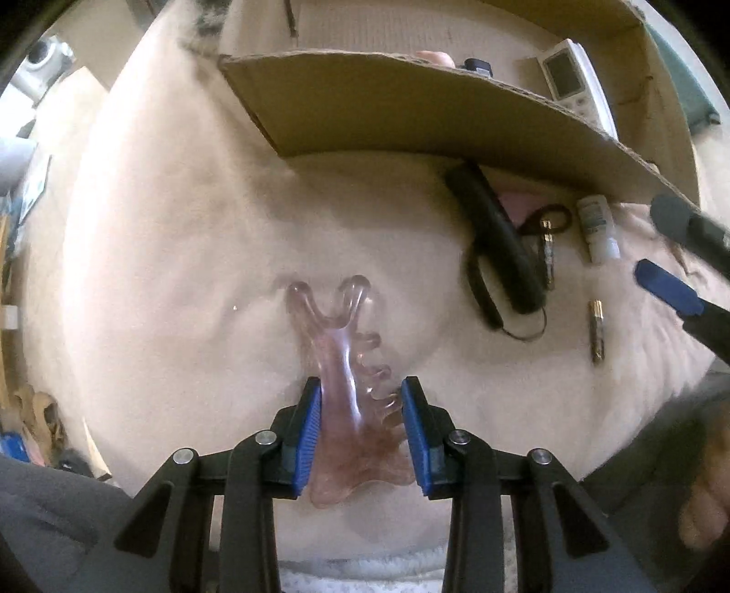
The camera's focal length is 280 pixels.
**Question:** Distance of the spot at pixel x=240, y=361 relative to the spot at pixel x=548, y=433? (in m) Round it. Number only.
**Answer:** 0.19

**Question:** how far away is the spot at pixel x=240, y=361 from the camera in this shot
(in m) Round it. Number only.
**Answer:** 0.12

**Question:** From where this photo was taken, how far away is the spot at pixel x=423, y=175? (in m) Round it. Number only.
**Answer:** 0.14

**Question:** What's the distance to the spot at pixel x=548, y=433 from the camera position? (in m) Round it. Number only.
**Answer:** 0.14

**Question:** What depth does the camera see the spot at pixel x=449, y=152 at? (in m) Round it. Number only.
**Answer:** 0.13

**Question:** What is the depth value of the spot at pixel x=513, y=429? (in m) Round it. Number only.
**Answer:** 0.14

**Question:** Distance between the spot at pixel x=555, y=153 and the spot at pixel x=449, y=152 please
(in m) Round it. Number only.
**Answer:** 0.06

